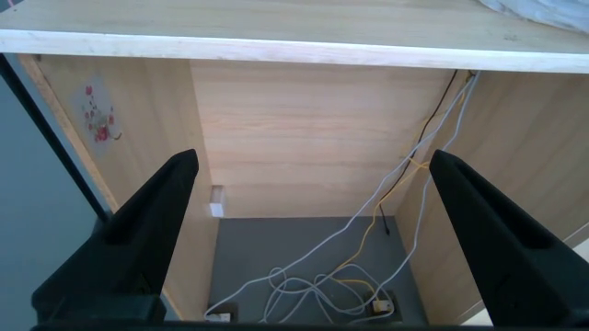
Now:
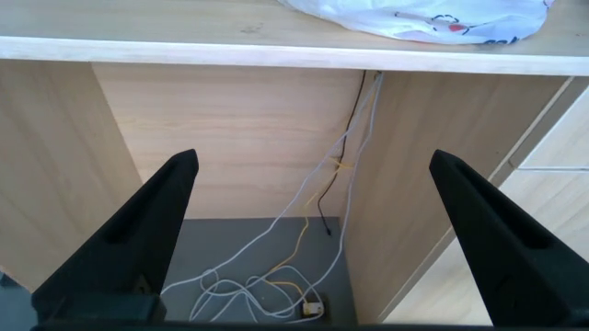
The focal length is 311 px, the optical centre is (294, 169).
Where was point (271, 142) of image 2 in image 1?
[346, 142]
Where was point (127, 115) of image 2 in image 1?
[212, 115]
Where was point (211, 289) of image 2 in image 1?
[280, 286]
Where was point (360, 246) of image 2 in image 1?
[432, 244]
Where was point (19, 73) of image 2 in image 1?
[158, 73]
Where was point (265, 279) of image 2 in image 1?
[332, 277]
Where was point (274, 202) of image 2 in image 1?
[334, 201]
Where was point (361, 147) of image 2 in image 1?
[435, 147]
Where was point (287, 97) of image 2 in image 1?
[373, 98]
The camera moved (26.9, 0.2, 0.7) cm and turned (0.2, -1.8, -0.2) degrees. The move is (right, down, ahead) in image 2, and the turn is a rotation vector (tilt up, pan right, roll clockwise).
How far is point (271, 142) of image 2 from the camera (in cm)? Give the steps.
Match in image 1: (346, 142)
Lens distortion: small
Without the rotation = (346, 142) rotated by (-0.2, 1.8, 0.2) degrees = (356, 143)
Parallax in x = 356 - 271 = 85 px
Pixels from centre = 356 - 294 = 62 px
Depth = (focal length * move right - pixels from centre * move ahead) / parallax = (311 * 26.9 - 62 * 0.7) / 85 = (8365.9 - 43.4) / 85 = 8322.5 / 85 = 97.9 cm
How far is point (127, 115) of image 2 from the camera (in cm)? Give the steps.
Match in image 1: (212, 115)
Lens distortion: small
Without the rotation = (212, 115) rotated by (-0.2, 1.8, 0.2) degrees = (223, 116)
Parallax in x = 223 - 127 = 96 px
Pixels from centre = 223 - 294 = -71 px
Depth = (focal length * move right - pixels from centre * move ahead) / parallax = (311 * 26.9 - (-71) * 0.7) / 96 = (8365.9 - (-49.7)) / 96 = 8415.6 / 96 = 87.7 cm
